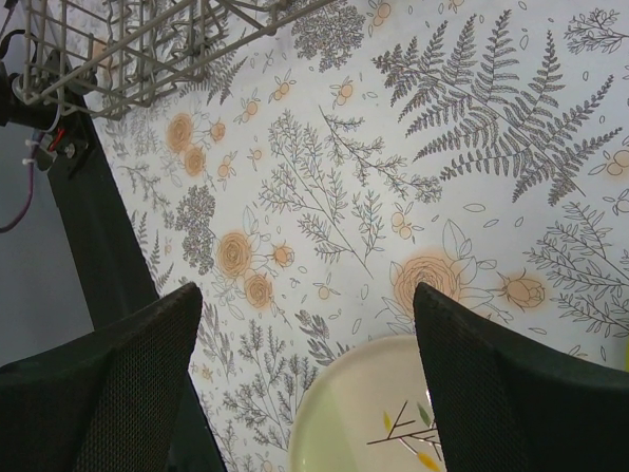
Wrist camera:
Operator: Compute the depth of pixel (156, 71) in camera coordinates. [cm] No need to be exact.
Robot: 43 cm
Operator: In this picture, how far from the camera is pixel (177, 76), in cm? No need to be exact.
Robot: 37 cm
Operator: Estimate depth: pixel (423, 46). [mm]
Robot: 275 mm
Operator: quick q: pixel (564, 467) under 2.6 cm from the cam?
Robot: No
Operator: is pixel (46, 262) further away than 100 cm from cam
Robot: No
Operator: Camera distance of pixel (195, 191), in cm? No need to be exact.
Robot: 39 cm
